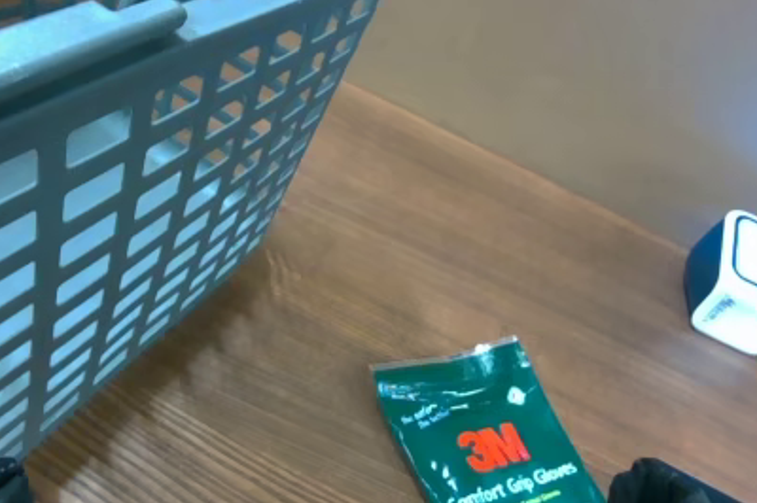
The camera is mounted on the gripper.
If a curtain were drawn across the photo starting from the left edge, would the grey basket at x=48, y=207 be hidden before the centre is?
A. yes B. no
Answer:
A. yes
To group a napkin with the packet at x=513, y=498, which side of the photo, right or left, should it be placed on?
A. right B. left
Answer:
A. right
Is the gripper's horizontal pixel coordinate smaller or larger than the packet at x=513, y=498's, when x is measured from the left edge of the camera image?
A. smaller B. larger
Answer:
A. smaller
